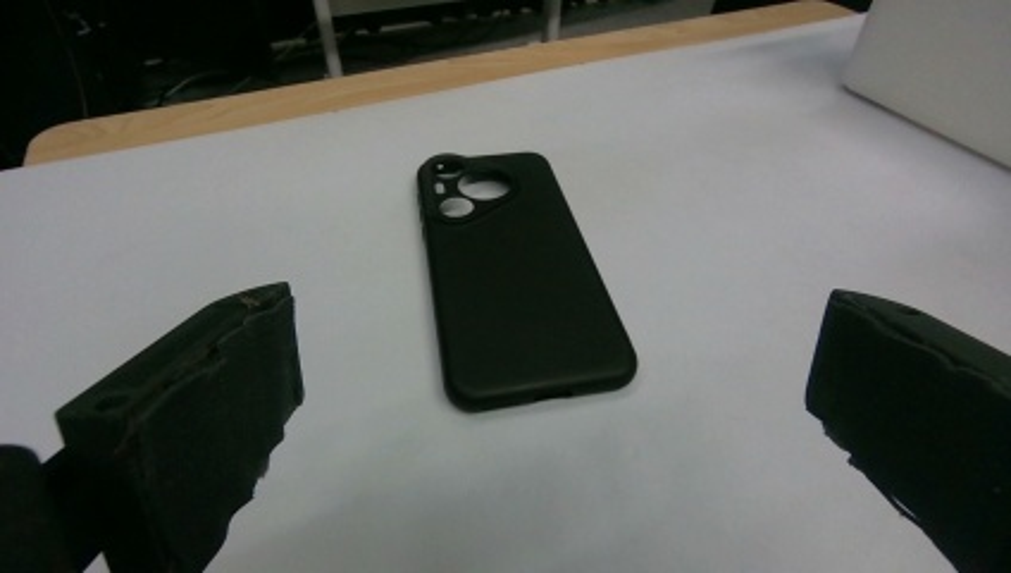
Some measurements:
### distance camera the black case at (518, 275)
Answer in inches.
9.3 inches from the camera.

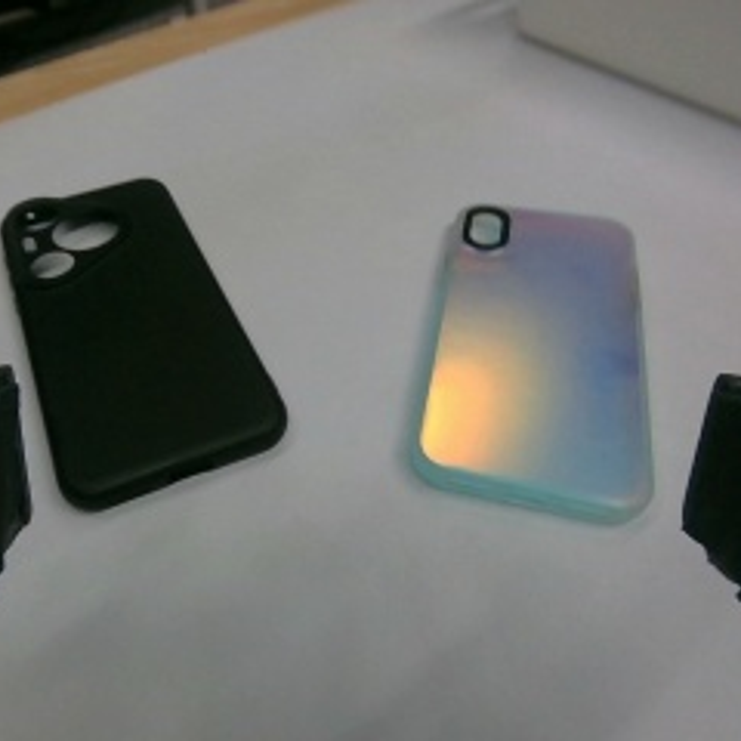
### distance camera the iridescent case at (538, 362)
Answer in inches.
9.7 inches from the camera.

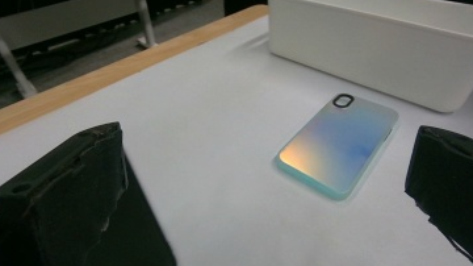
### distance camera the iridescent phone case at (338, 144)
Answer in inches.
11.3 inches from the camera.

